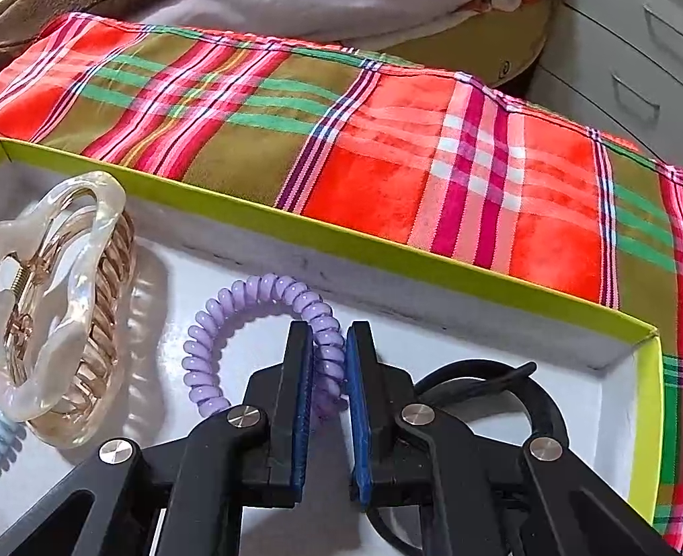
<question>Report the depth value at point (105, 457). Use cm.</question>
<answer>6.5 cm</answer>
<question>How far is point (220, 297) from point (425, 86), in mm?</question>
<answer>142 mm</answer>
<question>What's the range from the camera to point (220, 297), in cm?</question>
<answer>13.3 cm</answer>
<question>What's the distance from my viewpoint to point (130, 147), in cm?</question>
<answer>17.0 cm</answer>
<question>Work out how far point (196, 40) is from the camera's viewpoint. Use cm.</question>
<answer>22.0 cm</answer>
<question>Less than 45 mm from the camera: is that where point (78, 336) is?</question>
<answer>No</answer>
